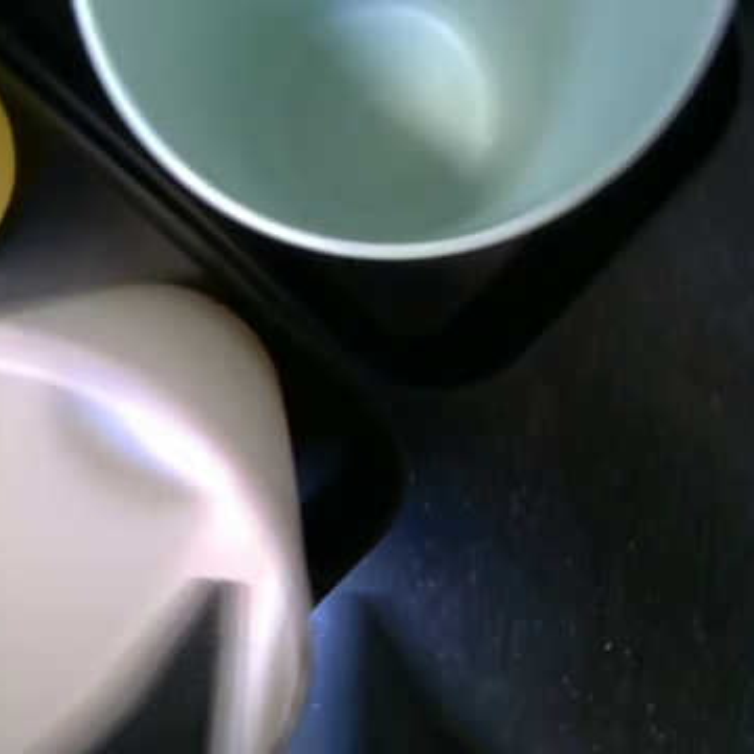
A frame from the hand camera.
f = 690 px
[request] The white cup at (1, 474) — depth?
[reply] 0.131 m
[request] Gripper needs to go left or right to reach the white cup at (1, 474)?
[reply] left
